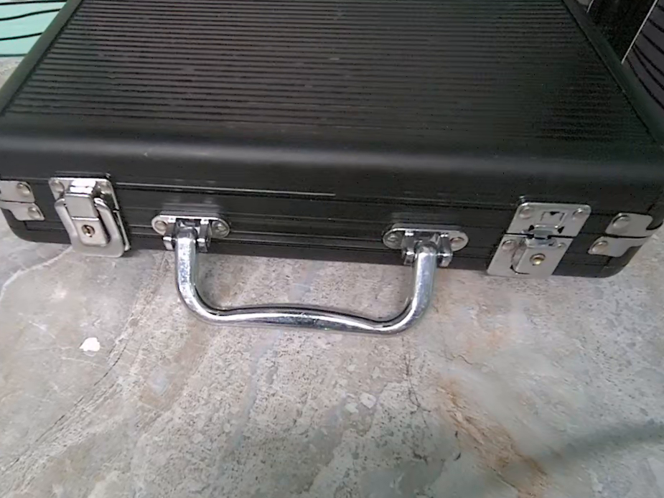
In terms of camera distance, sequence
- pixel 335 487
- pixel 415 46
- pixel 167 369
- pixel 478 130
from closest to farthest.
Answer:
pixel 335 487 → pixel 167 369 → pixel 478 130 → pixel 415 46

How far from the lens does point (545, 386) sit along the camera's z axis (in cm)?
22.0

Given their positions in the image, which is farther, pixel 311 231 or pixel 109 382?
pixel 311 231

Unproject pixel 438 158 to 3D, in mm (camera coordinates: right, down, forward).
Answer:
(42, -34, 213)

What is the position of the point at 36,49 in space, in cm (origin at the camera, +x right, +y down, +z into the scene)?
(-15.2, -9.6, 23.7)

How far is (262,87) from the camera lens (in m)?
0.233

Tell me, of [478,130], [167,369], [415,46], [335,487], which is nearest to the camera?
[335,487]

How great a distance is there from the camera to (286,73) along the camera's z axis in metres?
0.244

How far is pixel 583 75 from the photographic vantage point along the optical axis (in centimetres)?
26.6

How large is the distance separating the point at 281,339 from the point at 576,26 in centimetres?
23.2

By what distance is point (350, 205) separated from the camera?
219mm

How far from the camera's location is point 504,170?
21.6 cm

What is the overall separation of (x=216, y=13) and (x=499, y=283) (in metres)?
0.207

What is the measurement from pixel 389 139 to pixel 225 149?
6.9 centimetres

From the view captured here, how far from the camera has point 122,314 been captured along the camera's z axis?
214mm

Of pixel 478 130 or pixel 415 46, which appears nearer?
pixel 478 130

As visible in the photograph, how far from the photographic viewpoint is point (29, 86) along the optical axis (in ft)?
0.703

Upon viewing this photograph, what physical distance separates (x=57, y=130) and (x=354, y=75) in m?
0.141

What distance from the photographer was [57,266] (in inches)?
8.96

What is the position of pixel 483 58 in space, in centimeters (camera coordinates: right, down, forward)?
(7.5, -9.0, 27.3)

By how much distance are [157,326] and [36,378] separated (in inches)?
2.17

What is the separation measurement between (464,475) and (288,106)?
0.161 metres

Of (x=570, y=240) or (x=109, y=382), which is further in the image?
(x=570, y=240)
